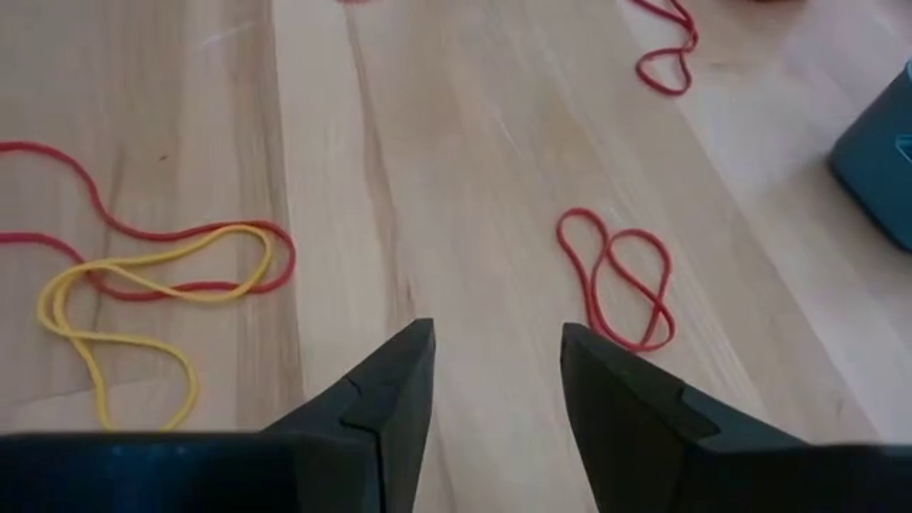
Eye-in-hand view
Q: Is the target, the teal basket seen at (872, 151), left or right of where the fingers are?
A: Right
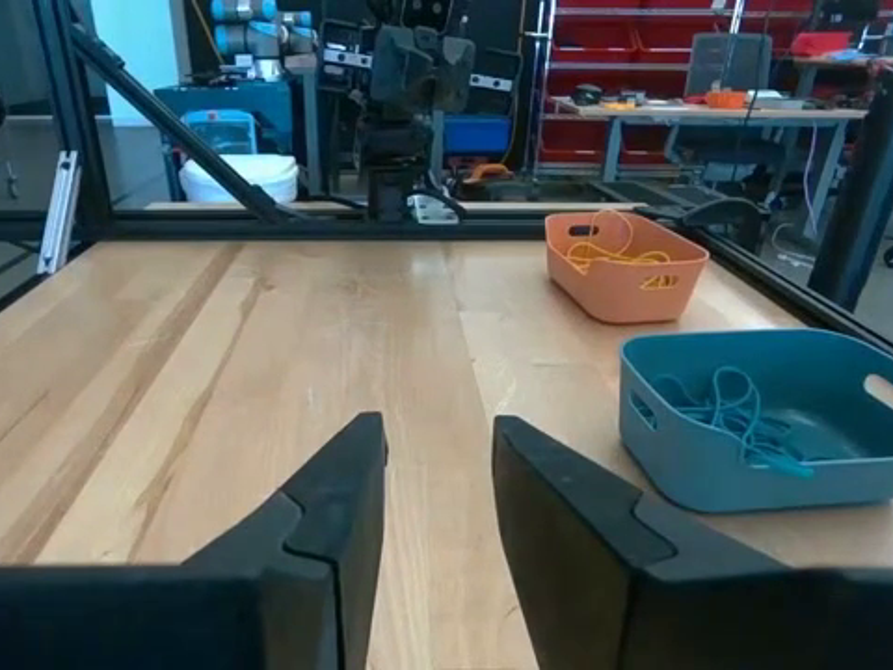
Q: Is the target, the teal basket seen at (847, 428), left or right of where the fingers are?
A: Right
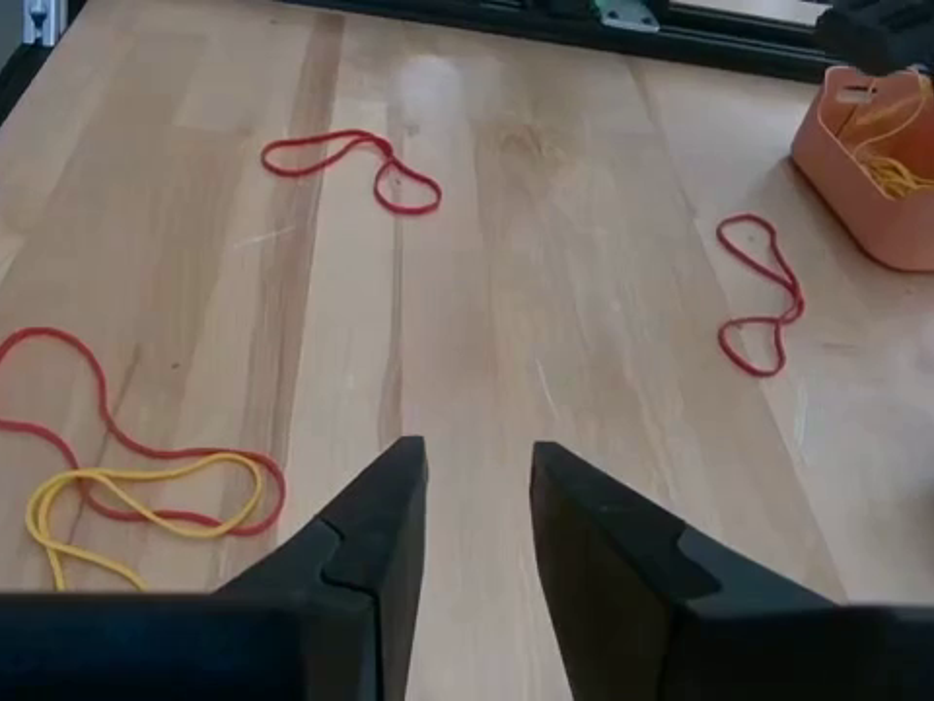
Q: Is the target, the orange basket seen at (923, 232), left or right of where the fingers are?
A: Right
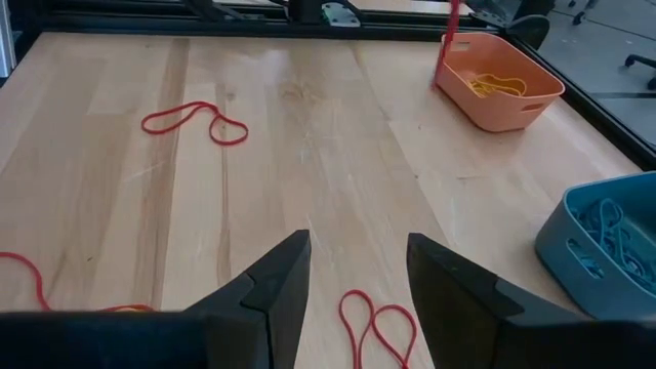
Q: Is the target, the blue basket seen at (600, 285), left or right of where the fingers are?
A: Right
